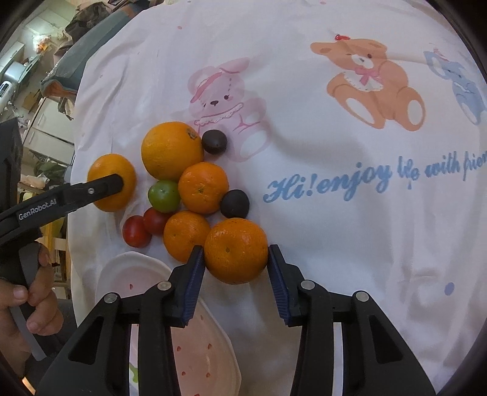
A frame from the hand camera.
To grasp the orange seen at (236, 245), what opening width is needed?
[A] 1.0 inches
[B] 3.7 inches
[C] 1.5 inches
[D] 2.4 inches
C
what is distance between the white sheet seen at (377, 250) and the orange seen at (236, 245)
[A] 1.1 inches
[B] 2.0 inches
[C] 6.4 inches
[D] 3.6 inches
D
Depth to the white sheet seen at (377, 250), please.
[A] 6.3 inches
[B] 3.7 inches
B
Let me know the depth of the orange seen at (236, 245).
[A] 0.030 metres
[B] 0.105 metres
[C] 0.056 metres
B
